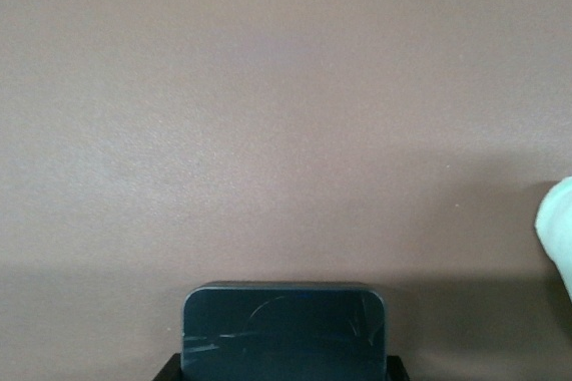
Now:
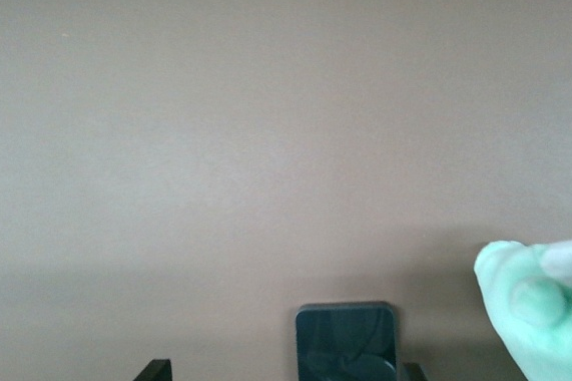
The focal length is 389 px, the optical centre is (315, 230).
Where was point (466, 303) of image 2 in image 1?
[518, 286]
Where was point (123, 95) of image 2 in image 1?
out of view
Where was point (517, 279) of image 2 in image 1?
out of view
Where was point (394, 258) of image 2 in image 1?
[395, 202]
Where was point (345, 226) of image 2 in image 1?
[309, 141]
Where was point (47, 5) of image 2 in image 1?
out of view
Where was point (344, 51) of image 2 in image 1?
out of view
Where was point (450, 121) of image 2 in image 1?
out of view
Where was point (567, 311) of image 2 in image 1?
out of view
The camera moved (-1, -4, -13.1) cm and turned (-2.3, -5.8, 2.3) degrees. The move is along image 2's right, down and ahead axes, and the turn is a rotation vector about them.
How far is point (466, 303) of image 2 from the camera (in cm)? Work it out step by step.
Same point in image 1: (518, 286)
Lens distortion: small
Without the rotation = (518, 286) rotated by (2.3, 5.8, -2.3) degrees = (572, 264)
Disparity in x = 572 − 466 = 106 px
Pixels from centre = 572 − 315 = 257 px
Depth = (focal length × move right − pixels from centre × move ahead) / disparity = (389 × (-1) − 257 × (-13.1)) / 106 = (-389 − (-3366.7)) / 106 = 2977.7 / 106 = 28.1 cm
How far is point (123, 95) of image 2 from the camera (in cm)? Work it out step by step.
Same point in image 1: out of view, so can't triangulate
Estimated depth ≈ 30.1 cm
